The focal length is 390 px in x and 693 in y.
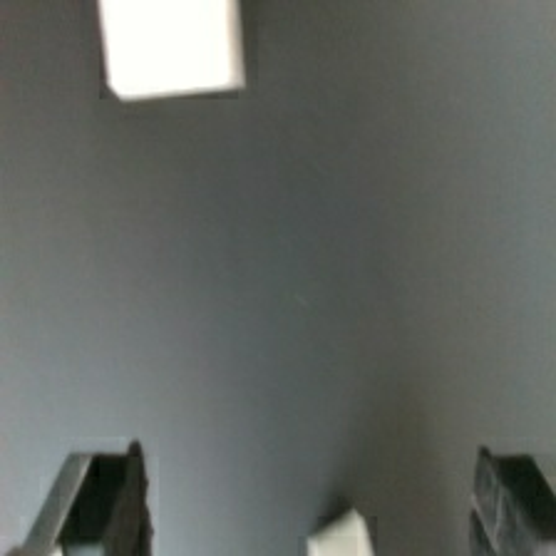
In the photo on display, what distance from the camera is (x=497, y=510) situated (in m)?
0.075

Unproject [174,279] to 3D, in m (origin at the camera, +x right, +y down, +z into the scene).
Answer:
(-0.039, 0.001, 0.144)

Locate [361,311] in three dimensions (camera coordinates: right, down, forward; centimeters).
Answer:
(2.9, 0.8, 14.5)

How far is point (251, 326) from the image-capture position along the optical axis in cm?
14.6

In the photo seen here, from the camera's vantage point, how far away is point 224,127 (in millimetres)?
136

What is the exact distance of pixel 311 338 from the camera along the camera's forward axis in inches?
5.77

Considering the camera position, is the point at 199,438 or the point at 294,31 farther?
the point at 199,438

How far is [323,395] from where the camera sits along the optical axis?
0.150 metres

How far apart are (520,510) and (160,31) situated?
96 mm

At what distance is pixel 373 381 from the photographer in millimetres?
149

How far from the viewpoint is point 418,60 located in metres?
0.132

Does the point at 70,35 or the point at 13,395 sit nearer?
the point at 70,35

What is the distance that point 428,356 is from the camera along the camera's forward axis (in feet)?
0.481

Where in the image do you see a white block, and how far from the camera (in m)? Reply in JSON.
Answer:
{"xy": [174, 45], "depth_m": 0.097}

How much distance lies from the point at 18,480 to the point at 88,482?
0.109 metres

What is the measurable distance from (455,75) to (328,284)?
58 mm

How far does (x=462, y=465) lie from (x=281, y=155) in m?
0.097

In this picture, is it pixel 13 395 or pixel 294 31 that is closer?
pixel 294 31
